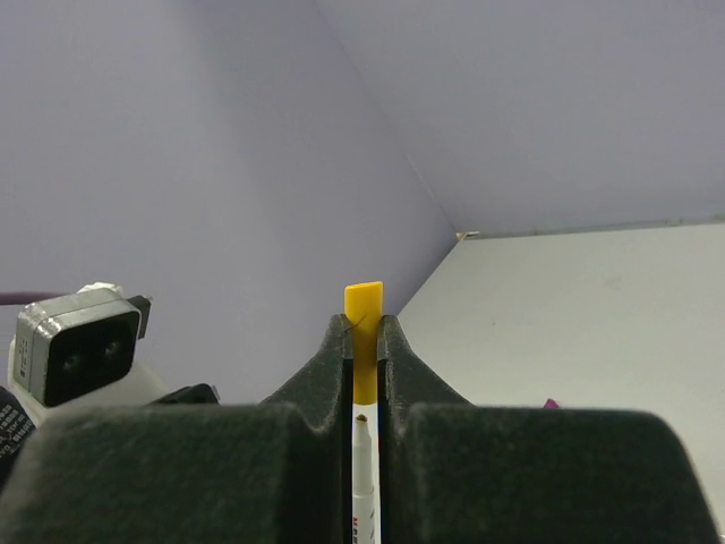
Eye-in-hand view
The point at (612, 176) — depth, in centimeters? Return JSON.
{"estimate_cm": 66.2}

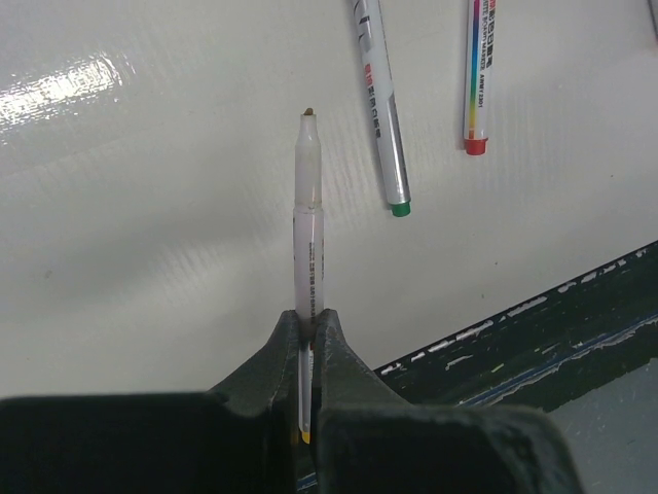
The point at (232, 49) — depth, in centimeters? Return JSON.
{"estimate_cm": 14.6}

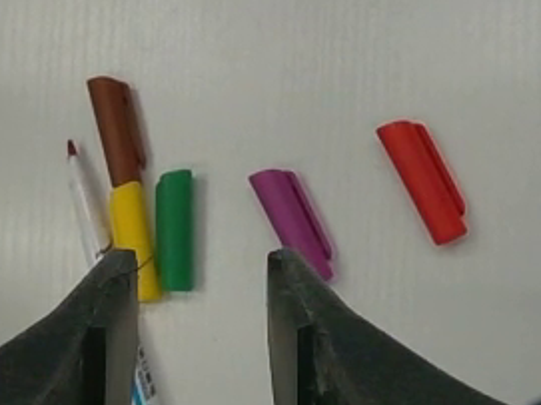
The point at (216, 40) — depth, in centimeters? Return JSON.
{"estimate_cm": 28.1}

